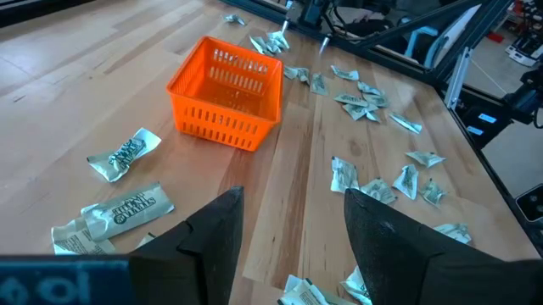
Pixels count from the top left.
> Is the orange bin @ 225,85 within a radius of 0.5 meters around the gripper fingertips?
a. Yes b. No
a.
